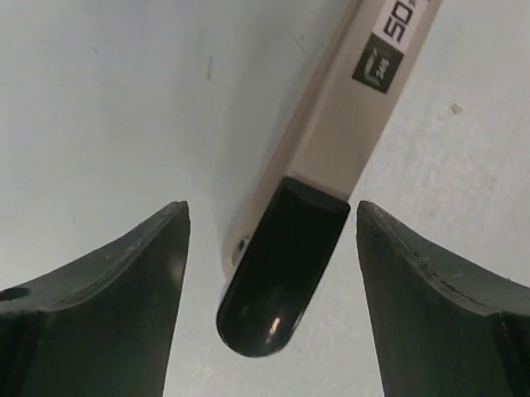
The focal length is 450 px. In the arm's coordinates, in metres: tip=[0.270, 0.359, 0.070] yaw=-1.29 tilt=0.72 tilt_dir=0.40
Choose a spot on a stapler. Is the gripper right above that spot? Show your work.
Stapler: at (344, 119)
Spot straight below the gripper: (268, 214)
Error right in the picture: about 0.024 m
Error up in the picture: about 0.030 m
Picture right, in the arm's axes = (cos(yaw), sin(yaw)) = (cos(-1.29), sin(-1.29)) = (0.277, -0.961)
Picture up, in the arm's axes = (-sin(yaw), cos(yaw)) = (0.961, 0.277)
Move = error right * picture right + error up * picture up = 0.024 * (0.277, -0.961) + 0.030 * (0.961, 0.277) = (0.035, -0.015) m
Goal = tip + move = (0.270, 0.359) + (0.035, -0.015) = (0.305, 0.344) m
Length of the move = sqrt(0.035^2 + (-0.015)^2) = 0.038 m
Lined up (within 0.02 m)? 0.038 >= 0.02, so no
